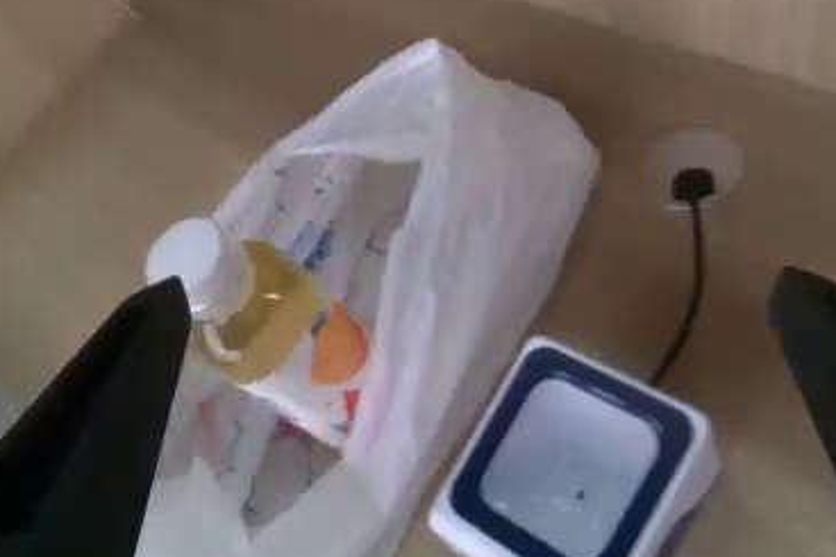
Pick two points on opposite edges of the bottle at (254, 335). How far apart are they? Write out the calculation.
Physical span ≈ 5.9 cm
Edge pixels: (225, 374), (303, 270)
Apparent span = √((303 - 225)² + (374 - 270)²) = 130 px
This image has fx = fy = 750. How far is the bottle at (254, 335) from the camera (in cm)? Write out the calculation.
Depth = focal length · physical span / apparent span = 750 · 5.9 / 130 = 34.0 cm
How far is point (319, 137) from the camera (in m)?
0.44
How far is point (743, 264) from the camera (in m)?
0.41
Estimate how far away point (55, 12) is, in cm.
68.5
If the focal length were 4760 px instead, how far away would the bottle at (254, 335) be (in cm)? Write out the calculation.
Depth = focal length · physical span / apparent span = 4760 · 5.9 / 130 = 216.0 cm
